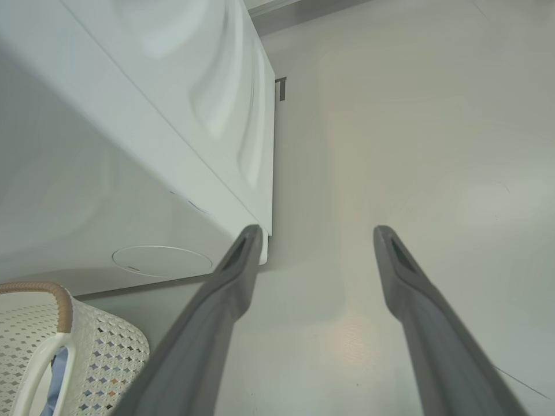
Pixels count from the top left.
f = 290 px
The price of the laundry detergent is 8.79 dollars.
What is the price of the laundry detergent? 8.79 dollars
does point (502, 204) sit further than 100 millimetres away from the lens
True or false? True
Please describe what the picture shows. The picture shows a robot gripper above a plain, pale floor, with a large white appliance and a perforated laundry basket on the left.
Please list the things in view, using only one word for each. Gripper, appliance, basket, floor
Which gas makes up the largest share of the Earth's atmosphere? Nitrogen
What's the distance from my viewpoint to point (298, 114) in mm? 584
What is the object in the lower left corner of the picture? It is a white perforated basket with a brown handle.
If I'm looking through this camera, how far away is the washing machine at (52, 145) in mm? 194
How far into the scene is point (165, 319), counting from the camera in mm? 401
